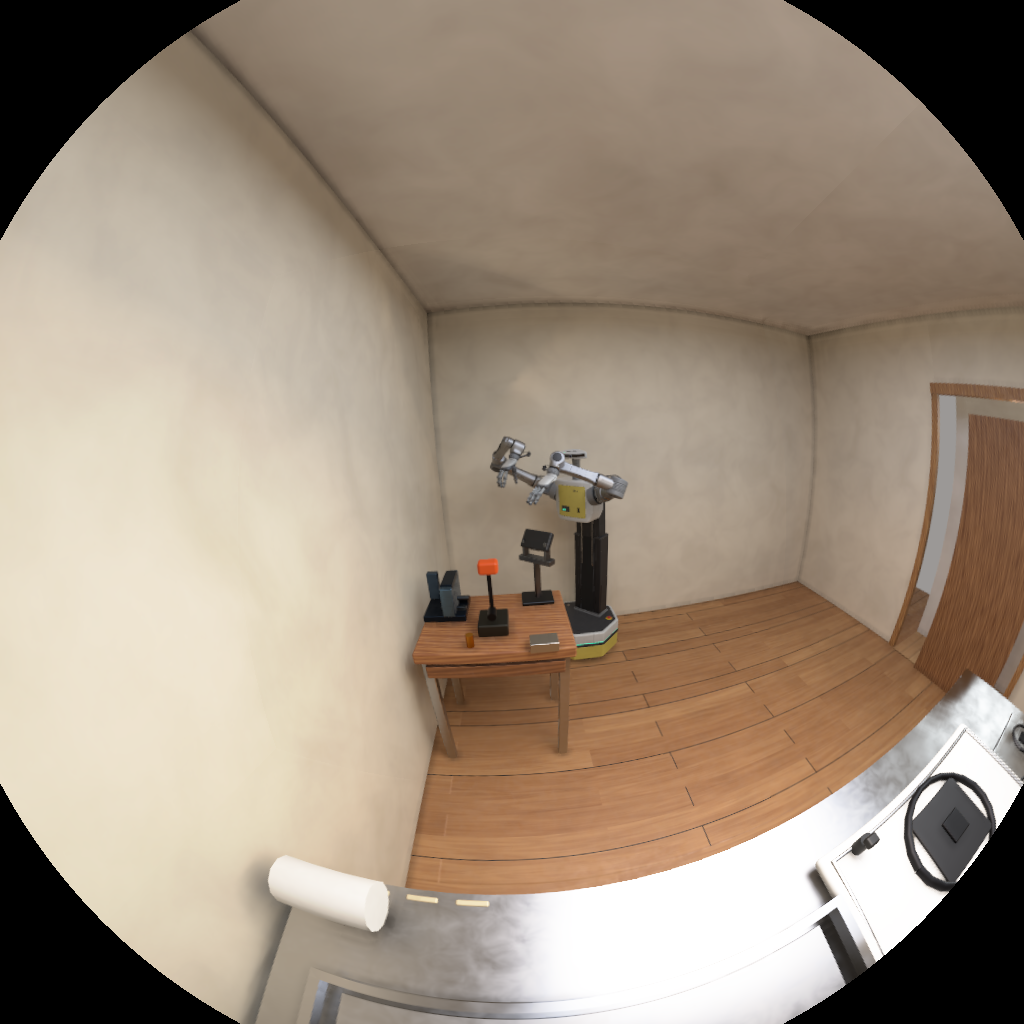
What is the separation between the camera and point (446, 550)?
2805mm

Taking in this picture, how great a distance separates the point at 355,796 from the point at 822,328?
4534mm

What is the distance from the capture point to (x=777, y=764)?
114.6 centimetres

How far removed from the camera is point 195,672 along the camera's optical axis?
383mm

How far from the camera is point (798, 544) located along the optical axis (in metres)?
2.90

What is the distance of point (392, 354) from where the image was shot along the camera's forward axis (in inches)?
63.72

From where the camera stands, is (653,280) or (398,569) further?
(653,280)

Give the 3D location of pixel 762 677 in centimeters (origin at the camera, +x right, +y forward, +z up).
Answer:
(178.4, 184.2, -117.9)

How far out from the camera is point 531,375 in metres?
2.52

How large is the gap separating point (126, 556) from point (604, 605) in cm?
275.5

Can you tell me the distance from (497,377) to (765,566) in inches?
126.13

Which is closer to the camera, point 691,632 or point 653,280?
point 653,280

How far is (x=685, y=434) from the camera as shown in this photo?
103.61 inches

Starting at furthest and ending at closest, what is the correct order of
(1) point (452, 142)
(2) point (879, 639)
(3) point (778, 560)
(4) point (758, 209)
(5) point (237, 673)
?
(3) point (778, 560) > (2) point (879, 639) > (4) point (758, 209) > (1) point (452, 142) > (5) point (237, 673)

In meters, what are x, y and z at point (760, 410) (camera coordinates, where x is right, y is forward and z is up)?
(2.301, 2.571, 0.940)

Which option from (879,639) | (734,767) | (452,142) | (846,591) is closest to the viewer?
(452,142)

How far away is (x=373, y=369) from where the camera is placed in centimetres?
136.7

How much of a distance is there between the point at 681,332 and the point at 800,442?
170.9 cm

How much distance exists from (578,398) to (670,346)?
940 mm

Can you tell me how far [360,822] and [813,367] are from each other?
4685mm

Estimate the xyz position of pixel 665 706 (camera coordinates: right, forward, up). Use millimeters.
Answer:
(977, 1837, -1238)

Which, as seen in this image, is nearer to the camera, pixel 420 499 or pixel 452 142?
pixel 452 142

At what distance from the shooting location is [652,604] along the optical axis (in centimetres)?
299.9
